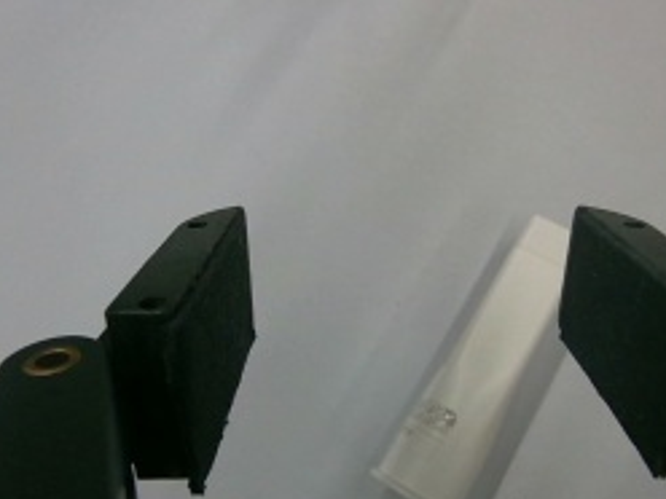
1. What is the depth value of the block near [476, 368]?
about 15.6 cm
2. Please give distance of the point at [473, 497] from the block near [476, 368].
about 4.0 cm
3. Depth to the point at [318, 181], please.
about 21.0 cm
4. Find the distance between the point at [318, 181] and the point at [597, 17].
about 11.9 cm
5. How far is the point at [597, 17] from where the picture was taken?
about 21.2 cm
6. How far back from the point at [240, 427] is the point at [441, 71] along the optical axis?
about 3.2 cm
